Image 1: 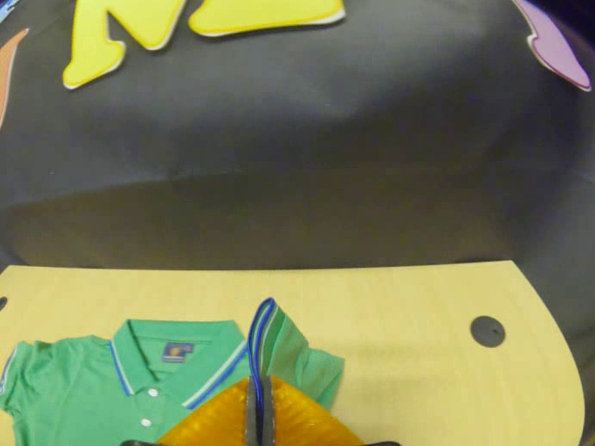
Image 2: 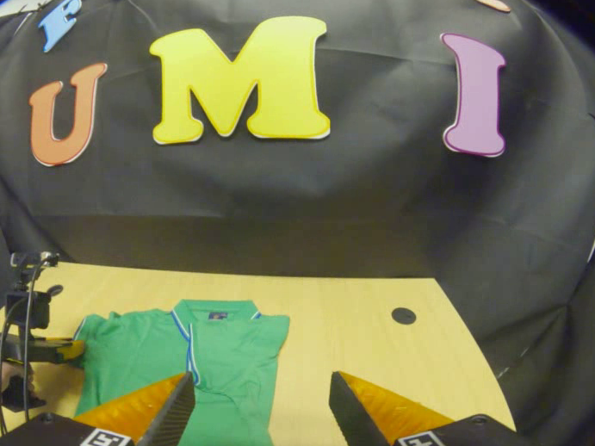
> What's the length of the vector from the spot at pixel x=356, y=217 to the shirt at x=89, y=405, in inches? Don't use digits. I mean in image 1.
Fifteen inches.
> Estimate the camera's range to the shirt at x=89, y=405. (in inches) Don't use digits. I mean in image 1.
Six inches.
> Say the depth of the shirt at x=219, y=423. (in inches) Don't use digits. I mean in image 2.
Ten inches.
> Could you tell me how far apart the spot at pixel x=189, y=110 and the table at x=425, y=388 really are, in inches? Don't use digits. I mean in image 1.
Sixteen inches.
